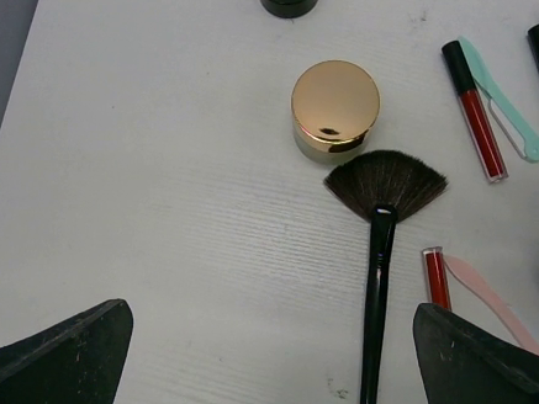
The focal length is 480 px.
Q1. If the picture were mirrored horizontally, on which side of the gold-lidded compact would the red lip gloss tube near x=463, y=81 show up, left or right?
A1. Left.

Q2. If this image were displayed mirrored, would the red lip gloss tube show up on the right or left half?
A2. Left.

